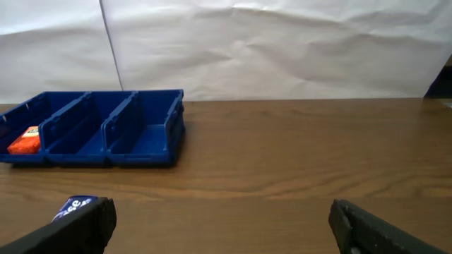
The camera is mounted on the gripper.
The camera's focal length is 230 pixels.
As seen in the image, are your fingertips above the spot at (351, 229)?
Yes
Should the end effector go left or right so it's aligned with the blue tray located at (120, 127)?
Left
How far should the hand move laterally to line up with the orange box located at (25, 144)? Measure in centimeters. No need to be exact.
33 cm to the left
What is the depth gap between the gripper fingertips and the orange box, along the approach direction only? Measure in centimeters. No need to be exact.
24 cm
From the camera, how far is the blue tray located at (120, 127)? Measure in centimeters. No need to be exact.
38 cm
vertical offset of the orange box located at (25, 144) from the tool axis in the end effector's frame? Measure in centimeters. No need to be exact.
12 cm down
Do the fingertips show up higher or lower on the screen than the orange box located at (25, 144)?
Lower
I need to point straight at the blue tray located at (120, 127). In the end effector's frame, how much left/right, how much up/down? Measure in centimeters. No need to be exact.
18 cm to the left, then 11 cm down
